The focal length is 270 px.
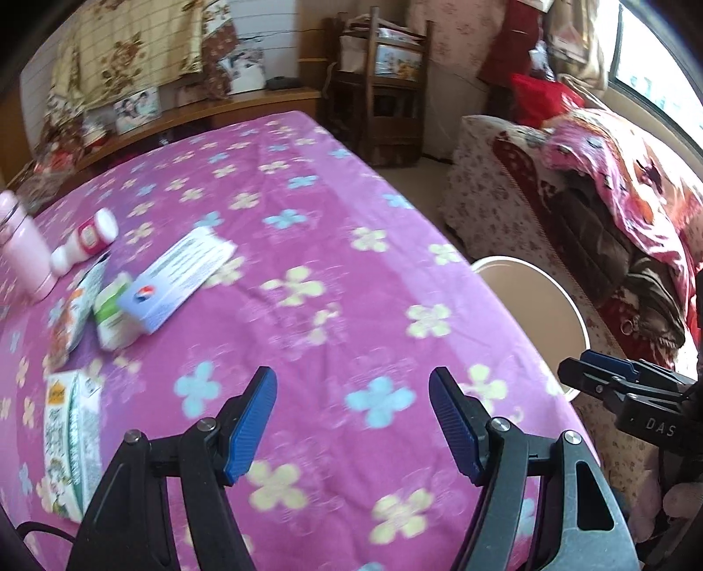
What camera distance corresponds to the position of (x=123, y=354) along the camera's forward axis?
169mm

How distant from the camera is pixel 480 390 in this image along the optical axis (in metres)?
0.183

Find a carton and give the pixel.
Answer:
(70, 443)

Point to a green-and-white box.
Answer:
[113,313]

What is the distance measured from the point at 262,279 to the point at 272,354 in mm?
75

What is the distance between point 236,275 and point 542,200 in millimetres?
727

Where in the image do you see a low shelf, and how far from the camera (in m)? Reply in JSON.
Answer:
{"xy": [211, 106], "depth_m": 0.927}

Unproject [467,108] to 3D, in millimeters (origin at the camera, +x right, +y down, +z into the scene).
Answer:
(683, -1134, 1168)

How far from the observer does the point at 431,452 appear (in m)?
0.154

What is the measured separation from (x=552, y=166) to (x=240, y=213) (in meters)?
0.689

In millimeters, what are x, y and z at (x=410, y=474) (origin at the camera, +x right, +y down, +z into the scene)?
(38, 110, 145)

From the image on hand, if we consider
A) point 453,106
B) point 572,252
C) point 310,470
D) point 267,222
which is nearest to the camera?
point 310,470

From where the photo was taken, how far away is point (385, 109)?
121.5cm

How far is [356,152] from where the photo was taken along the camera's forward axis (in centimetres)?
130.7

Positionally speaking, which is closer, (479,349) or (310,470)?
(310,470)

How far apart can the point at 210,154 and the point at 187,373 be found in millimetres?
436

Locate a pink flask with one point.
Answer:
(19, 250)

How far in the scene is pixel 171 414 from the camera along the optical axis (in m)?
0.150

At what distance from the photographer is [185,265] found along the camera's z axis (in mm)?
198

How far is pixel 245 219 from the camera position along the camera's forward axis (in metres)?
0.282

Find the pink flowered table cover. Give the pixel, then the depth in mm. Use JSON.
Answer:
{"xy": [317, 228], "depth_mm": 279}

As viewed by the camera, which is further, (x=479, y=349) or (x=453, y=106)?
(x=453, y=106)

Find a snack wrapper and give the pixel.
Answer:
(72, 315)
